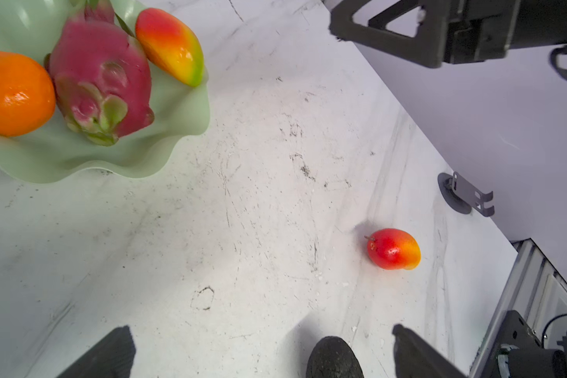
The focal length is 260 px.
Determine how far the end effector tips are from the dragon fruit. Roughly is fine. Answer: 24 cm
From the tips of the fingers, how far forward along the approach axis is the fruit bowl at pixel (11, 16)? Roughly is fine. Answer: 24 cm
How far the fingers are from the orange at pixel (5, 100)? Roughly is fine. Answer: 24 cm
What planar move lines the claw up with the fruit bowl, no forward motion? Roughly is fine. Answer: left: 24 cm, up: 12 cm
